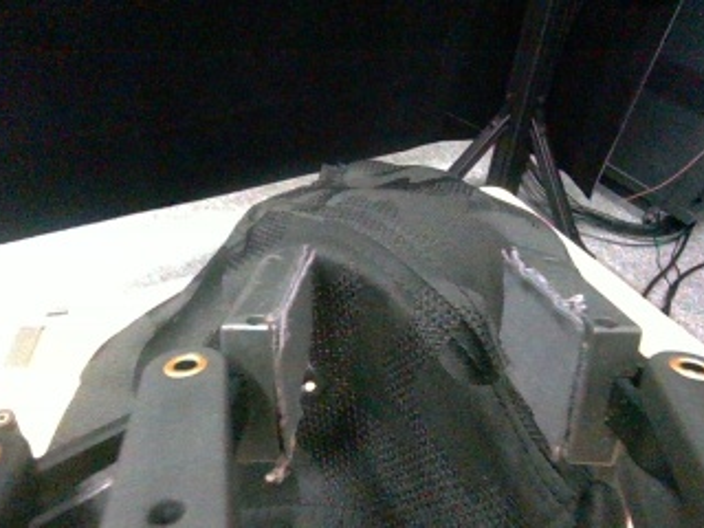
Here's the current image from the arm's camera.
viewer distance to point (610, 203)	5.1 ft
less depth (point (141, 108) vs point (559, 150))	point (141, 108)
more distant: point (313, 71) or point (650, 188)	point (650, 188)
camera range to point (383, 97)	4.2 ft
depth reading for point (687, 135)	4.1 ft
